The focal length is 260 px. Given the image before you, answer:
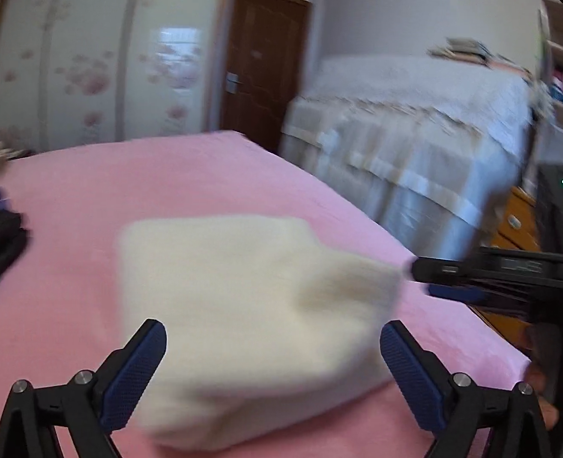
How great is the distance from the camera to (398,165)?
1.05 m

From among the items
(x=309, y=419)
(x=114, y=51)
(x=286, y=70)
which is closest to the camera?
(x=309, y=419)

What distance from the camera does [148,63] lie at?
61.88 inches

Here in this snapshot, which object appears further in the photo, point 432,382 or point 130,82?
point 130,82

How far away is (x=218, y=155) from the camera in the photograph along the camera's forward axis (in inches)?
37.55

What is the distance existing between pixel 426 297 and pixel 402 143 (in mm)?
844

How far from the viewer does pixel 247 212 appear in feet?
1.79

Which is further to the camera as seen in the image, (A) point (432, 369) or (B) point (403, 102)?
(B) point (403, 102)

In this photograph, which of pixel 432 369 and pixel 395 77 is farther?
pixel 395 77

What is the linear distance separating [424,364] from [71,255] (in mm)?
492

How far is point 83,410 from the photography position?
0.04m

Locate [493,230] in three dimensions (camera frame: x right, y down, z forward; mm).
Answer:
(886, -16, 843)

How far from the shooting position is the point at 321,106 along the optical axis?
1.57 meters

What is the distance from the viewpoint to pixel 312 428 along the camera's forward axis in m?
0.19

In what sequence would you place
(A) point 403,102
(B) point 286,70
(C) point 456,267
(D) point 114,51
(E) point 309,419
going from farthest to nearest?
(B) point 286,70 → (D) point 114,51 → (A) point 403,102 → (E) point 309,419 → (C) point 456,267

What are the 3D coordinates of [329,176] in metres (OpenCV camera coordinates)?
(0.266, -0.289, 1.433)

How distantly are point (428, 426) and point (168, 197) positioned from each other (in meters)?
0.64

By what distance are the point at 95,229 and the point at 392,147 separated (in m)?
1.12

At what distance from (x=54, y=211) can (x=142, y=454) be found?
600 mm

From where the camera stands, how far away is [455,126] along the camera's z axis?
0.85m

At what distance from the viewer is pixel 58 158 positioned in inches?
34.25

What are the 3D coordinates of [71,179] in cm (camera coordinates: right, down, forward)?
(-67.5, -17.7, 65.1)

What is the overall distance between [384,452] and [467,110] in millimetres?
1180
